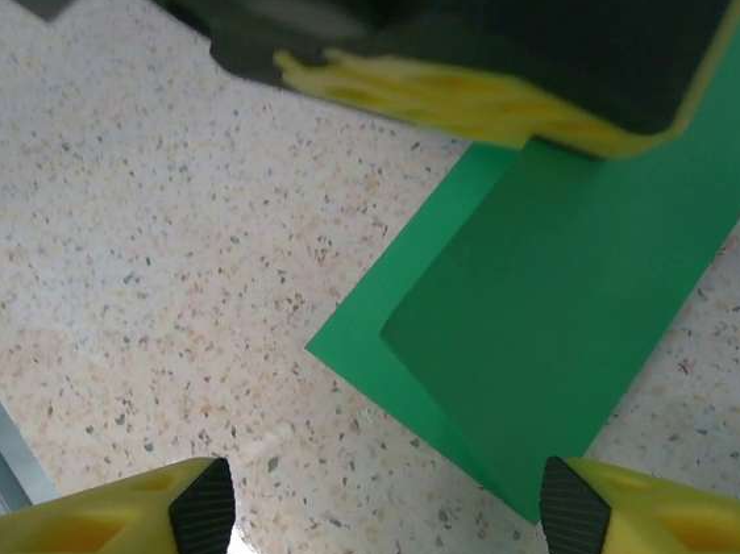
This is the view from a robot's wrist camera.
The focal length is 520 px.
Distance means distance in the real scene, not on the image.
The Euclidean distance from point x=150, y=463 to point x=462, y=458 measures 11.0 centimetres.
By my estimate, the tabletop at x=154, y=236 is 22.0 centimetres from the camera.
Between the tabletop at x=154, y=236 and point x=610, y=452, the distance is 19.1 centimetres.
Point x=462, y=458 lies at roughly 15.9 centimetres from the camera.
